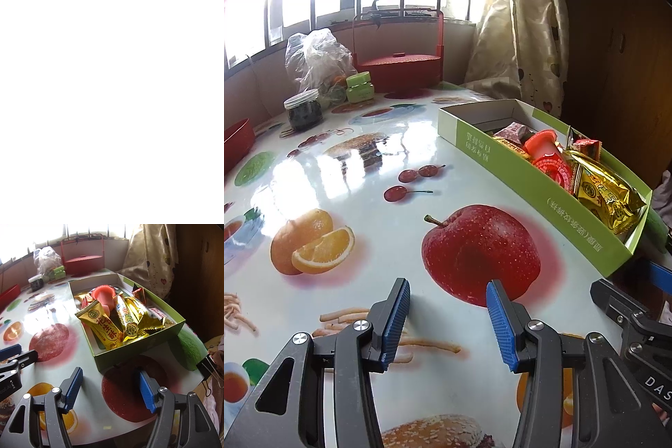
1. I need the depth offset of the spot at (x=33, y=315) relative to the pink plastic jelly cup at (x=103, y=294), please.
2.9 centimeters
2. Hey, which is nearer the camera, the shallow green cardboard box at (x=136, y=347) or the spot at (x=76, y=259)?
the shallow green cardboard box at (x=136, y=347)
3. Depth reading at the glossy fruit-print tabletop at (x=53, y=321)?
19.2 centimeters
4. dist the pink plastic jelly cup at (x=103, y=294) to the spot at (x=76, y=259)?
44.4 centimeters
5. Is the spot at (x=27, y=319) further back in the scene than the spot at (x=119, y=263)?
no
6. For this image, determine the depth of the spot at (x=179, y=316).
14.5 centimeters
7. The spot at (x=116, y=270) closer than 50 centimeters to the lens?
no
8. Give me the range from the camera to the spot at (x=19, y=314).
22.7 centimeters
